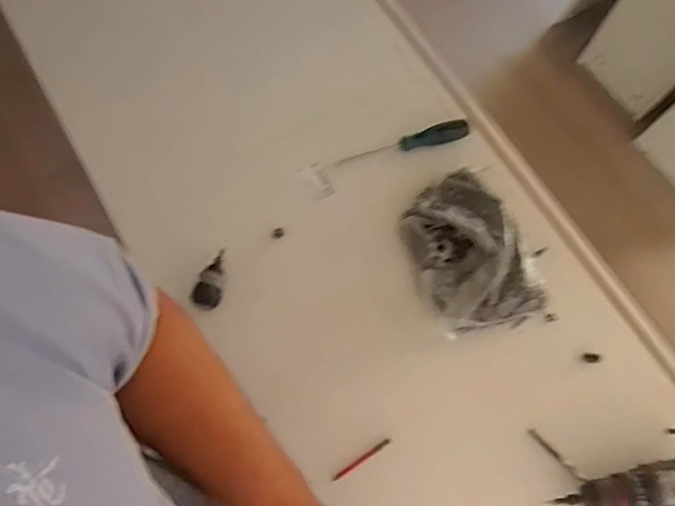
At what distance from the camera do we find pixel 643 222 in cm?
219.9

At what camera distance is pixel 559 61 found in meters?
1.942

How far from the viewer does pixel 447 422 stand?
0.702m

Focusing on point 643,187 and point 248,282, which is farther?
point 643,187

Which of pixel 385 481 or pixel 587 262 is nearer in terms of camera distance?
pixel 385 481

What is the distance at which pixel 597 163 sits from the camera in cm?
218.3

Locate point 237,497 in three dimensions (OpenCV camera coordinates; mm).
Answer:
(-78, 191, 414)

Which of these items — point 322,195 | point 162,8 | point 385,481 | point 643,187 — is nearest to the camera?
point 385,481

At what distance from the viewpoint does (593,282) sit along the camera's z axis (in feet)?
2.644

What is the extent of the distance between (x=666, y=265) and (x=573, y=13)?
3.564ft

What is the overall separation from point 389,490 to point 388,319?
21.7cm

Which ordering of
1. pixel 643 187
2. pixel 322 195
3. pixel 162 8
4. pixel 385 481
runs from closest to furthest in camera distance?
pixel 385 481 < pixel 322 195 < pixel 162 8 < pixel 643 187

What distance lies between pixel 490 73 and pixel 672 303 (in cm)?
120.5

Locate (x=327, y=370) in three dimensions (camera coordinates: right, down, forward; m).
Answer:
(-0.014, 0.157, 0.712)

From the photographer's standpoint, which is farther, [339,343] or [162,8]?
[162,8]

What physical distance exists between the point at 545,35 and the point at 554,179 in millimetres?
621

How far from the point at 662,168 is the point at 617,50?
414mm

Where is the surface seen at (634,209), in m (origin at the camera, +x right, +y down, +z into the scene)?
(1.226, -0.180, 2.192)

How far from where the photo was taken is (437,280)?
72.6 cm

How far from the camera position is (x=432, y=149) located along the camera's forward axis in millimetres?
836

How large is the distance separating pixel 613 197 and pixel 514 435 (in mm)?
1835

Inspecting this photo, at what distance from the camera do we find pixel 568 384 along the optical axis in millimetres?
732

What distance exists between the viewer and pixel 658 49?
1646 millimetres
